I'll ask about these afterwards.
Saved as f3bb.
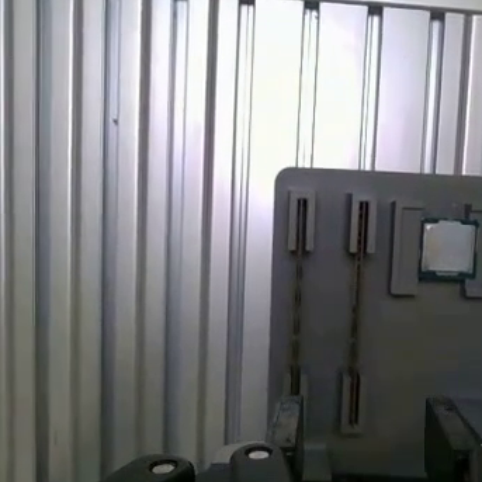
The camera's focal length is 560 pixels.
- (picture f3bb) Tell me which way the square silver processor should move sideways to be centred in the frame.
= left
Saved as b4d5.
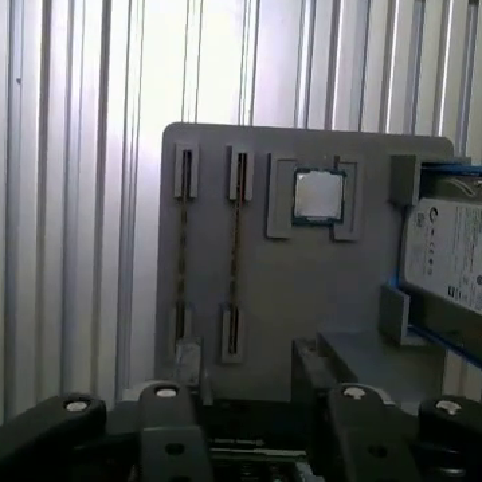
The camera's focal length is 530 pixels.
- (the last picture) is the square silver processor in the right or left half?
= right
